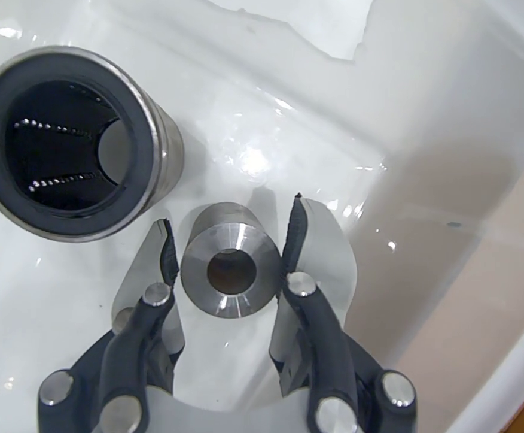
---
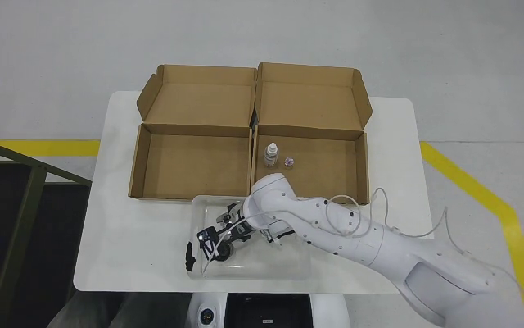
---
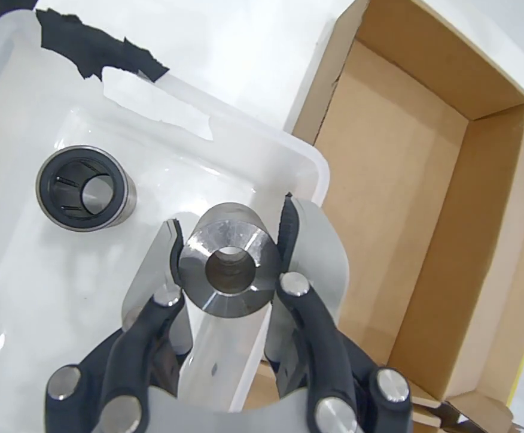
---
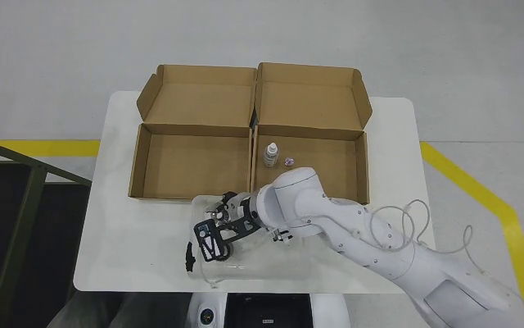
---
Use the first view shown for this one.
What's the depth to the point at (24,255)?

13.8 cm.

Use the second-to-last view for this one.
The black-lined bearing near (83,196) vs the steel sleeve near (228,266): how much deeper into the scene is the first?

10.6 cm.

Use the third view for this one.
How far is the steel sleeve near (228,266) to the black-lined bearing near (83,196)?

17.2 cm.

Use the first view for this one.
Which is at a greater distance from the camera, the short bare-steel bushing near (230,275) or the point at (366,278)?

The point at (366,278).

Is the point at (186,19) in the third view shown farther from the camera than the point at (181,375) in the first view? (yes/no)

Yes.

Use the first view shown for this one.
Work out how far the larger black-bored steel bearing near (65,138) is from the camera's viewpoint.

10.2 cm.

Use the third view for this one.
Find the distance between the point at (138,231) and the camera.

23.5 cm.

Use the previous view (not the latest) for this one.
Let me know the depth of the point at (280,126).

27.5 cm.

